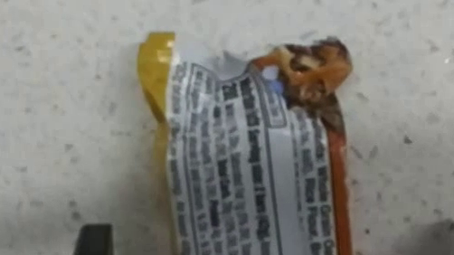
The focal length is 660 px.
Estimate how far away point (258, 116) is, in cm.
15.4
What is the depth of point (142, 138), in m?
0.17
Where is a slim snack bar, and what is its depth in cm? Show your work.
Position in the image: (250, 133)
Endpoints: (171, 214), (347, 210)
Span in pixels = √((347 - 171)² + (214 - 210)²) = 176 px
True span ≈ 4.1 cm
Distance from the camera = focal length · true span / span in pixels = 660 · 4.1 / 176 = 15.4 cm
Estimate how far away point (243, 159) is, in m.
0.15
